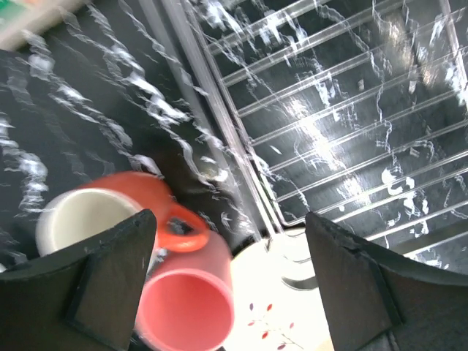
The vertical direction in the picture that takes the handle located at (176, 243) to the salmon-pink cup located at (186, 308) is down.
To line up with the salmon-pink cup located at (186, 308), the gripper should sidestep left.
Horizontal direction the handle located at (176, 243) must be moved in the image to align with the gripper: right.
